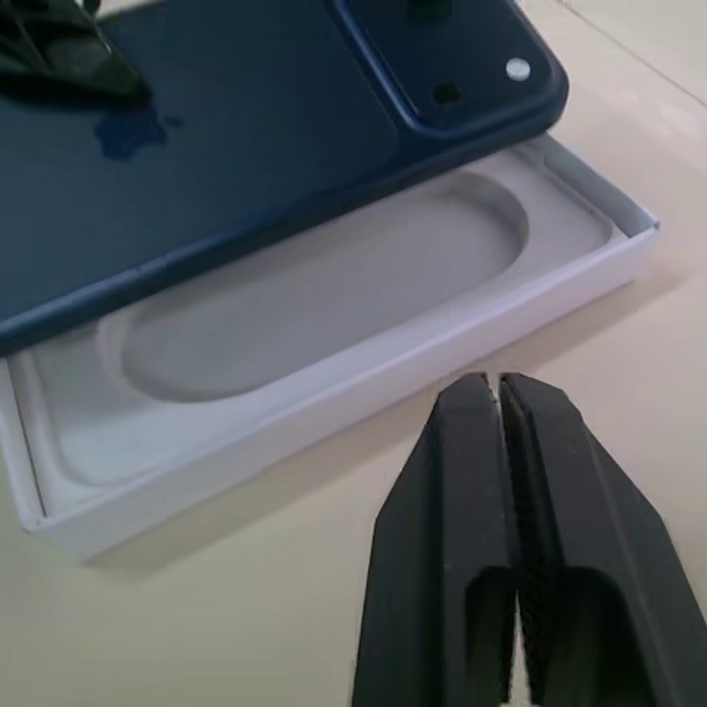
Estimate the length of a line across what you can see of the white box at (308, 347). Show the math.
Real span ≈ 19.3 cm
Opposite edges: (9, 474), (640, 208)
Span in pixels = √((640 - 9)² + (474 - 208)²) = 685 px
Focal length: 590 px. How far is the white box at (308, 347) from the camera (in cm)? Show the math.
Depth = focal length · real span / span in pixels = 590 · 19.3 / 685 = 16.6 cm
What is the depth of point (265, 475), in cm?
16.1
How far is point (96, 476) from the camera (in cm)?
14.5
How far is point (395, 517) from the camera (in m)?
0.067
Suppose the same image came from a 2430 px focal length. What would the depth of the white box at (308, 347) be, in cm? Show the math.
Depth = focal length · real span / span in pixels = 2430 · 19.3 / 685 = 68.5 cm
